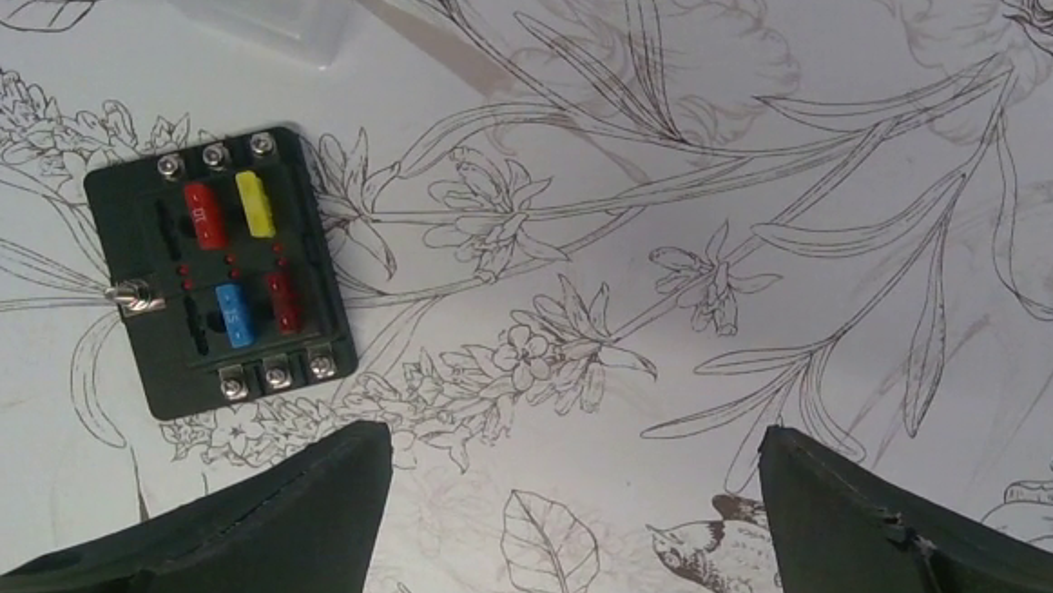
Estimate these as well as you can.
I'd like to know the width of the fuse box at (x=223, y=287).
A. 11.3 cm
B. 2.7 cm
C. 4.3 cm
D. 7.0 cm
D
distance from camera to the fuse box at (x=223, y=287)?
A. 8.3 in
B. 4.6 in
A
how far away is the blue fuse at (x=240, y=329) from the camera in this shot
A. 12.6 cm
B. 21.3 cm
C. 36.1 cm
B
